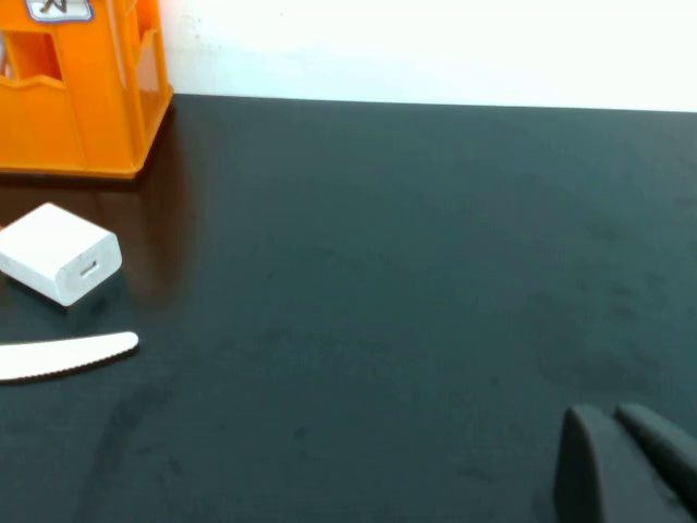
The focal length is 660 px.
1. i need the depth for the spot at pixel (533,389)
(in centimetres)
37
2. what depth is the spot at pixel (667,210) at
(in centimetres)
51
3. Can you see whether the spot at pixel (350,306) or the spot at pixel (681,204) is farther from the camera?
spot at pixel (681,204)
